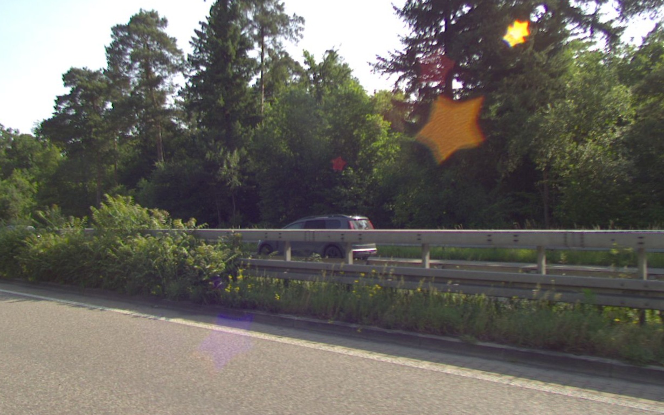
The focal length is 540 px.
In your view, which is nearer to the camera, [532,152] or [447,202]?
[532,152]

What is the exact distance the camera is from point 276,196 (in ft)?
132

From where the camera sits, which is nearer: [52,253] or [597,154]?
[52,253]

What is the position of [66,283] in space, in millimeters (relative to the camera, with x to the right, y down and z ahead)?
(-6236, 1728, 12013)

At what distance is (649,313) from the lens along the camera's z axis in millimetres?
6491

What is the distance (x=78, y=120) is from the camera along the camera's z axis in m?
58.7

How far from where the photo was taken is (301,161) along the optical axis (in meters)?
39.3

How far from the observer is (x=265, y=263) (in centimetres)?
931

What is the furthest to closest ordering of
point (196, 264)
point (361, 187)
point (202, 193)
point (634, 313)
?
point (202, 193)
point (361, 187)
point (196, 264)
point (634, 313)

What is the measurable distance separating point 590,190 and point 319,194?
54.9 feet

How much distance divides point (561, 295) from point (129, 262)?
7.79 meters

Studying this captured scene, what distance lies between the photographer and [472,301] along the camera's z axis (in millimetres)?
7374

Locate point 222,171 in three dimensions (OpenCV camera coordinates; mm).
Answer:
(-9219, -2968, 44258)

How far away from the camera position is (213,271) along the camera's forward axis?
9148 millimetres

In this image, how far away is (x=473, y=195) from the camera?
33.8m

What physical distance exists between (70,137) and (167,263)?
216 ft

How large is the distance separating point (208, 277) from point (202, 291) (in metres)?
0.33

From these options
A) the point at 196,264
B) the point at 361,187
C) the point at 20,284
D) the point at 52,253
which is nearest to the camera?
the point at 196,264

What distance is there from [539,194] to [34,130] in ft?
196

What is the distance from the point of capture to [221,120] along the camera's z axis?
4913 centimetres

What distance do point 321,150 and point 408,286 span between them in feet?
111

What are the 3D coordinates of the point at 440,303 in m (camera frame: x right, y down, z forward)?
(1.39, 1.21, 7.19)

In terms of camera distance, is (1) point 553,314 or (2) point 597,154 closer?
(1) point 553,314
